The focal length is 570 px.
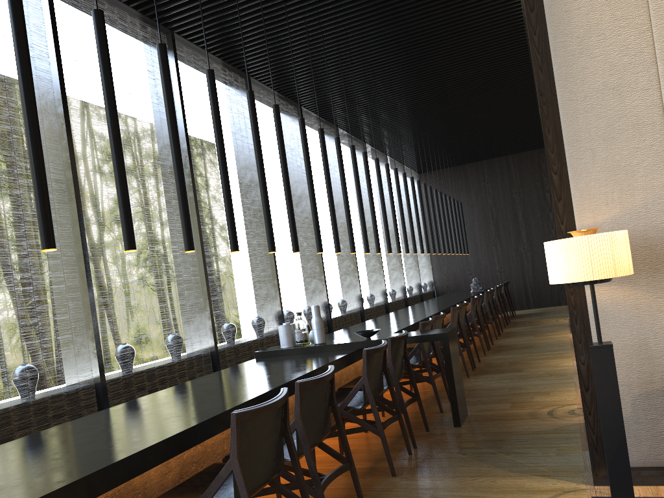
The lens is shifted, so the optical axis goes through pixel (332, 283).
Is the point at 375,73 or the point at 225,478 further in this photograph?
the point at 375,73

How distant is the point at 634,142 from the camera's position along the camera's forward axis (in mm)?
2943

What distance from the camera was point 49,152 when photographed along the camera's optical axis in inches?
168

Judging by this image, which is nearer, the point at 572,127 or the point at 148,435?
the point at 148,435

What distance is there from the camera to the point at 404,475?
3.64m

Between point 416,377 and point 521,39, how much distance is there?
443cm

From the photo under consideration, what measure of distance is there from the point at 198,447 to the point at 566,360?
505cm

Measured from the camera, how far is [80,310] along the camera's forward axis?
423 centimetres

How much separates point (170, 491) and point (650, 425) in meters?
2.40

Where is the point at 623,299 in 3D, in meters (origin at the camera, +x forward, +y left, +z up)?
(2.99, -1.52, -0.09)

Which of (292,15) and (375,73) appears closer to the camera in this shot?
(292,15)

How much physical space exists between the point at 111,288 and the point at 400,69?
17.8 metres

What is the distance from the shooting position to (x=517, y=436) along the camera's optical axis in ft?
13.6

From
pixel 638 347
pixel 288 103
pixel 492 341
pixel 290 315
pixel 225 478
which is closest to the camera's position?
pixel 225 478

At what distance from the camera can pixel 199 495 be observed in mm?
2396

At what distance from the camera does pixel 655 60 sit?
114 inches

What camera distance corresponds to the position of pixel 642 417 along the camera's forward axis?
299cm

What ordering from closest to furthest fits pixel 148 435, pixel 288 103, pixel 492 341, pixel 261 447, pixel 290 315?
pixel 261 447
pixel 148 435
pixel 290 315
pixel 288 103
pixel 492 341

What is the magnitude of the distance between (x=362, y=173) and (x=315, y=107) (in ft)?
9.36

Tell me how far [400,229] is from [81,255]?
10.5m

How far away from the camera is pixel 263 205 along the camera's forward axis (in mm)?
4428

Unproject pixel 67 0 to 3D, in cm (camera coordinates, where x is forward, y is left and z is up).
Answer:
(447, 206, 219)

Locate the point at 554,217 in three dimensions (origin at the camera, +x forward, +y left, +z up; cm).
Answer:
(1418, -549, 162)
